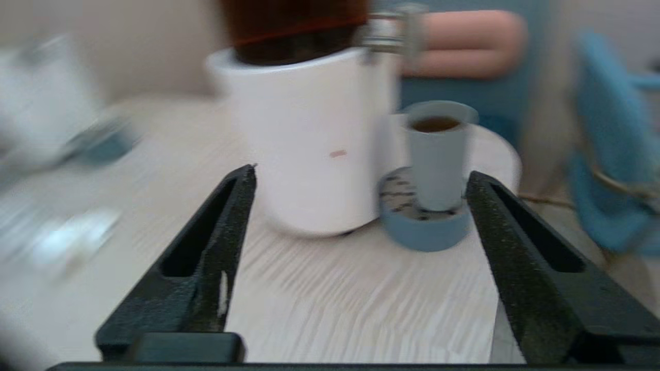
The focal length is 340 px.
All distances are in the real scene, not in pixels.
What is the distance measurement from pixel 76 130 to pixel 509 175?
947mm

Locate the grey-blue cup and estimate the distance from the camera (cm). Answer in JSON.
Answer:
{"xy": [436, 155], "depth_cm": 37.0}

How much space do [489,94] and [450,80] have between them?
14.6cm

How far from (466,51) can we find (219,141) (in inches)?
34.13

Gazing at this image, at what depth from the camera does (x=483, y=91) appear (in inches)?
47.18

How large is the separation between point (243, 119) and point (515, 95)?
1.075m

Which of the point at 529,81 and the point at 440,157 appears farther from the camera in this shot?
the point at 529,81

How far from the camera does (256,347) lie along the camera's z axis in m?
0.373

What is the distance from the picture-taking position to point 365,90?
1.188 ft

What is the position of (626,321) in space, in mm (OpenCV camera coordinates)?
(63, 29, 72)

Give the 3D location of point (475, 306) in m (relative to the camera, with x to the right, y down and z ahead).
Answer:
(0.158, 0.130, 0.365)

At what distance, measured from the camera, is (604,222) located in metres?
0.822

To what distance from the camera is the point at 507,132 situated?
48.33 inches

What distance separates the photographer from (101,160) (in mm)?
792

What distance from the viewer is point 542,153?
1212mm

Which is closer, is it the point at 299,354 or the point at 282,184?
the point at 299,354

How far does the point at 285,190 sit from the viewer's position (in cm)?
46.3

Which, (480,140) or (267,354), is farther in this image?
(480,140)
